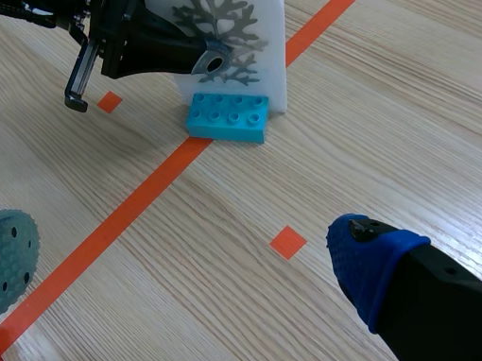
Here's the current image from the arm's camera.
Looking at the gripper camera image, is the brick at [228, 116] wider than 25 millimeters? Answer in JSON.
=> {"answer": true}
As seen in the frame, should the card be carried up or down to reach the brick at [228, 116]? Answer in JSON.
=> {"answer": "down"}
